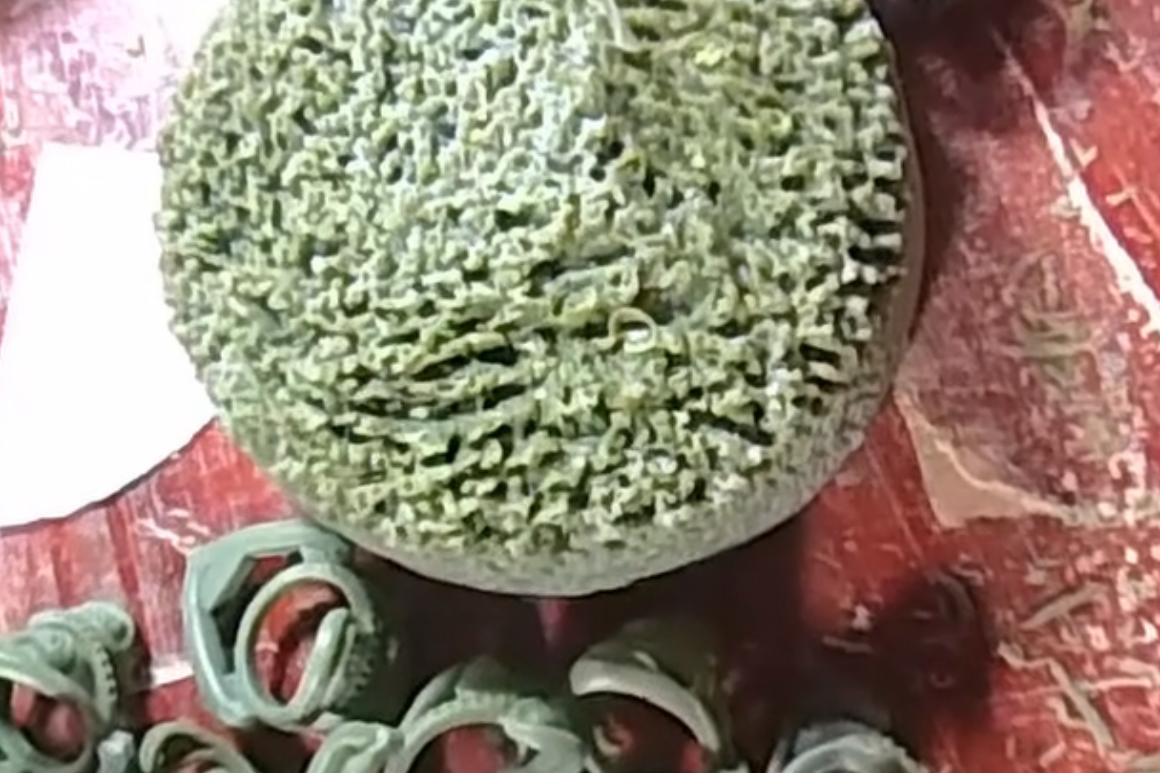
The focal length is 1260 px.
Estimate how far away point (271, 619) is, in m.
0.176
